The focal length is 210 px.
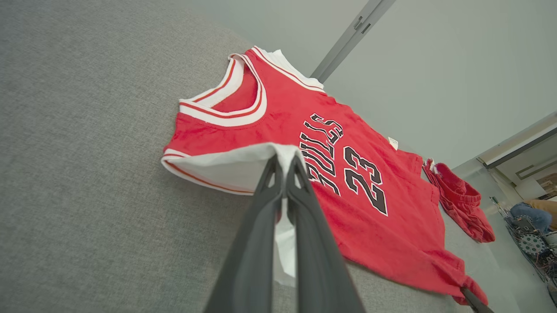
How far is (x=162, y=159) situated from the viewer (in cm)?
15.9

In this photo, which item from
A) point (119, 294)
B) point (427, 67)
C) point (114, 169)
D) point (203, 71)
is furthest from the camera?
point (427, 67)

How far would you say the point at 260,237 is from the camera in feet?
0.206

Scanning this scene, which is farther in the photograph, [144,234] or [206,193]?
[206,193]

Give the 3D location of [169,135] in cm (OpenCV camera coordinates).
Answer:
(-9.5, -1.2, 18.4)

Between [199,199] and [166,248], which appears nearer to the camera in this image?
[166,248]

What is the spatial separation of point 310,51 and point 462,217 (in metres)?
0.608

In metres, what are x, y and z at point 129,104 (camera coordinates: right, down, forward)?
(-0.128, -0.039, 0.180)

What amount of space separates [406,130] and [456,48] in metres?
0.363

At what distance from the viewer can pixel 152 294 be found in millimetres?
128

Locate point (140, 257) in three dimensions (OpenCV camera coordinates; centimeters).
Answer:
(-8.9, 6.9, 13.3)

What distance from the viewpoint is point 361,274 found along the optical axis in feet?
0.704

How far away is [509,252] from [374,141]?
97.99 inches

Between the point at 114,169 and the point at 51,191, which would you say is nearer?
the point at 51,191

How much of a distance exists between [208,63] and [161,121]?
12.1cm

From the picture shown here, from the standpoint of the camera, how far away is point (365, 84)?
79.4 cm

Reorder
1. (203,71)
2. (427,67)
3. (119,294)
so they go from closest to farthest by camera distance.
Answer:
(119,294) < (203,71) < (427,67)

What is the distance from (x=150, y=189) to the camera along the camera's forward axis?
155mm

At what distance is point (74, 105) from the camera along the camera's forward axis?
0.155 meters

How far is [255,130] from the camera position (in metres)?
0.235

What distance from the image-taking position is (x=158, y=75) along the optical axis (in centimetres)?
21.4

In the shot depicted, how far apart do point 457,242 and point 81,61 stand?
1.921 ft

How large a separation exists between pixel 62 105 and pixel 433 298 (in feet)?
1.422
